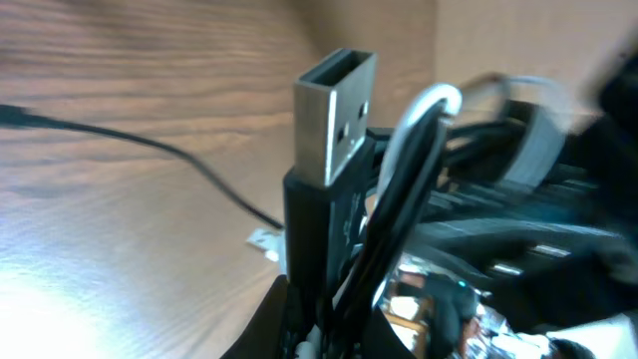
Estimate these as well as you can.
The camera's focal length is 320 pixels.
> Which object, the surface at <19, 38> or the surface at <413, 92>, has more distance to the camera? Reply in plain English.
My answer is the surface at <413, 92>.
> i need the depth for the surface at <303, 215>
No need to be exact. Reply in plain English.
Somewhere near 0.08 metres.
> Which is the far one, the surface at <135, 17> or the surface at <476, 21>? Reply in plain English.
The surface at <476, 21> is further away.
